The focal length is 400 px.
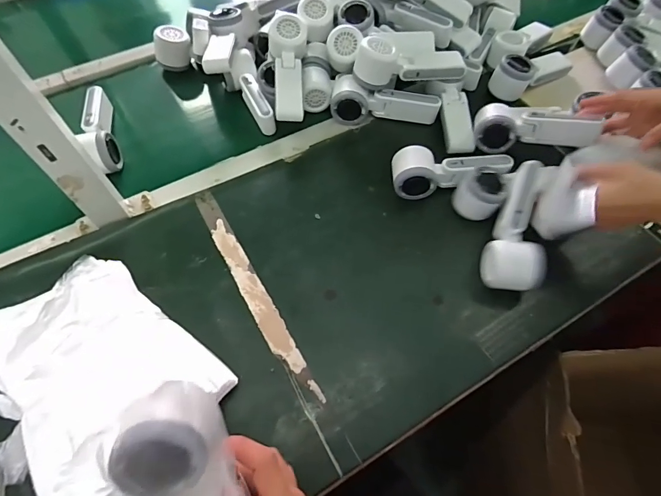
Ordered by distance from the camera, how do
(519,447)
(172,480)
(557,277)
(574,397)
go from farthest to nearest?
(574,397)
(519,447)
(557,277)
(172,480)

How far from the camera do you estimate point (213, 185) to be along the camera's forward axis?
57.3 centimetres

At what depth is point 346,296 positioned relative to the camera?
0.49 metres

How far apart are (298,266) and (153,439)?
11.22 inches

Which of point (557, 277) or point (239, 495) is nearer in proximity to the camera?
point (239, 495)

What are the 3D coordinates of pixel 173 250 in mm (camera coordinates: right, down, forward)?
(-202, 3, 520)

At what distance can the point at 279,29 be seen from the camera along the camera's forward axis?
1.971 ft

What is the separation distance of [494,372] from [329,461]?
0.21 meters

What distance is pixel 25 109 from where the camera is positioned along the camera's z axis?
38.4 centimetres

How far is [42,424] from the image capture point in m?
0.37

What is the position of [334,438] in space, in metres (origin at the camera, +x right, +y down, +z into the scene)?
(0.004, 0.196, 0.411)

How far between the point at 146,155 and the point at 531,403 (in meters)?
0.76

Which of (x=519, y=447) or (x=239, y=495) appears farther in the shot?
(x=519, y=447)

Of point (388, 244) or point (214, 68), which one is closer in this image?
point (388, 244)

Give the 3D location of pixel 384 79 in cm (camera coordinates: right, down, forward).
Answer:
(8.2, -25.4, 59.7)

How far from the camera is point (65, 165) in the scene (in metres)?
0.44

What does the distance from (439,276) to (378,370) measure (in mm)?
143

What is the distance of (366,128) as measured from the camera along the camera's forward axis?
0.65 meters

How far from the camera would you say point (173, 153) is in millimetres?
681

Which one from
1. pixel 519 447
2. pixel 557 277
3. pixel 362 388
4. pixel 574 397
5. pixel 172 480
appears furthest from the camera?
pixel 574 397

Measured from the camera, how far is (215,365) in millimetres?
425

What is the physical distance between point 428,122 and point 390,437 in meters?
0.47

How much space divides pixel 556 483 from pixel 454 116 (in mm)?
554
